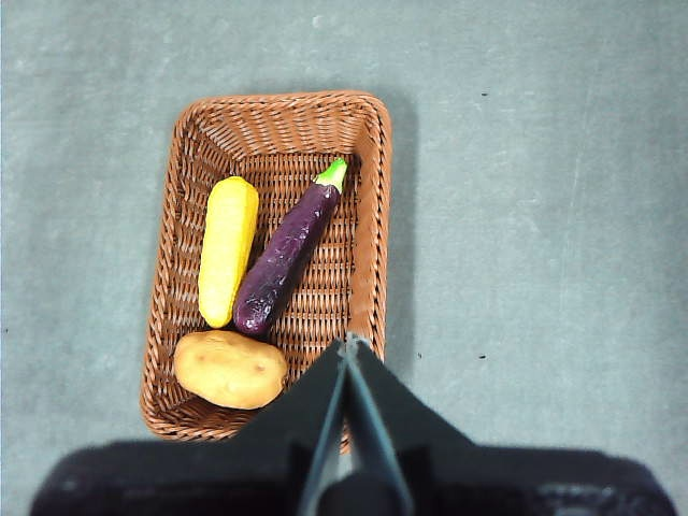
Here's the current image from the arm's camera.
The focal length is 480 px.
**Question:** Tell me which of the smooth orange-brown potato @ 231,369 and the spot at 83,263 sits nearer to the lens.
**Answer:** In the comparison between the smooth orange-brown potato @ 231,369 and the spot at 83,263, the closer to the camera is the smooth orange-brown potato @ 231,369.

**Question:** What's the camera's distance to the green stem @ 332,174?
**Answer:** The distance between the camera and the green stem @ 332,174 comes out to 41.5 cm.

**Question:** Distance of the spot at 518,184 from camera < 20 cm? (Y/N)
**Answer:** N

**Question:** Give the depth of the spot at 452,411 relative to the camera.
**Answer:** From the viewpoint of this photo, the spot at 452,411 is 41.1 cm away.

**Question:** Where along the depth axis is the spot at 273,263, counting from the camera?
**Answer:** The spot at 273,263 has a depth from the camera of 40.5 cm.

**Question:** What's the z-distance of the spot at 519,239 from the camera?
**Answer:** The spot at 519,239 has a depth from the camera of 43.1 cm.

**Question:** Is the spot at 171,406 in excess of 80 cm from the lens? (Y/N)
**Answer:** N

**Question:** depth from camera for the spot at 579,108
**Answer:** The scene depth at the spot at 579,108 is 44.5 cm.

